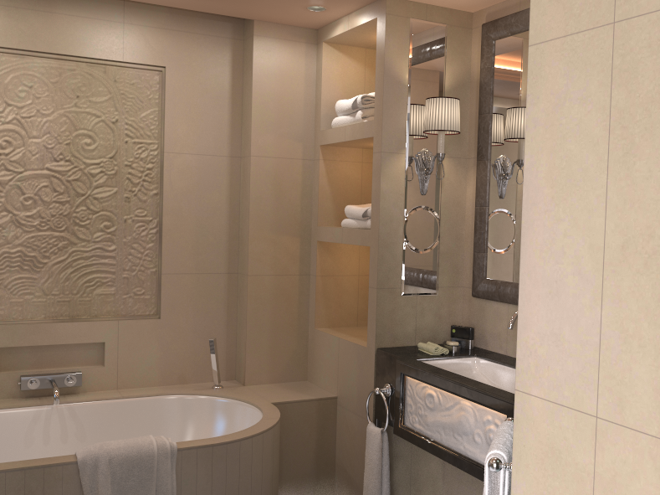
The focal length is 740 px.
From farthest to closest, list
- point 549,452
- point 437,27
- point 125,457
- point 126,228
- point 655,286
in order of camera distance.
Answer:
point 126,228
point 437,27
point 125,457
point 549,452
point 655,286

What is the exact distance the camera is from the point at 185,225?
13.1 feet

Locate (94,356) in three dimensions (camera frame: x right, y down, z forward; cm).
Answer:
(-121, 56, 387)

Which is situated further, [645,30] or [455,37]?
[455,37]

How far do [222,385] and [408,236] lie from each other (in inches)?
51.6

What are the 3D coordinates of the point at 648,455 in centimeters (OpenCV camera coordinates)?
(48, 31, 110)

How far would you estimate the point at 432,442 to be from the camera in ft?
9.83

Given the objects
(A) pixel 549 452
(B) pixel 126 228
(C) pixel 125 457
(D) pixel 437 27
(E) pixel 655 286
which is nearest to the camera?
(E) pixel 655 286

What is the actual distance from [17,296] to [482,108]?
2.43 metres

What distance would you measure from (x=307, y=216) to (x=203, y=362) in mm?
980

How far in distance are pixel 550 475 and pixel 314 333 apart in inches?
113

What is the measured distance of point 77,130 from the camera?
12.4 feet

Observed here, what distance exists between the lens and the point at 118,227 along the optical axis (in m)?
3.88

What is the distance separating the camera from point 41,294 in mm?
3733

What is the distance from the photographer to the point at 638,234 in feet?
3.67

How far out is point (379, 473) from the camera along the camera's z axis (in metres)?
3.31

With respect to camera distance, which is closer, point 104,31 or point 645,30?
point 645,30

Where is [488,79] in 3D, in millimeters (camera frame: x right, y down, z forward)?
(751, -795, 3477)

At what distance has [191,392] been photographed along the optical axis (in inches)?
152

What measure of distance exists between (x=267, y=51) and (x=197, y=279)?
4.20ft

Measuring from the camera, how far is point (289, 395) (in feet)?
12.6

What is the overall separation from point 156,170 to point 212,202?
0.33 m

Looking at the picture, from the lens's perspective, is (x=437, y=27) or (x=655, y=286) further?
(x=437, y=27)
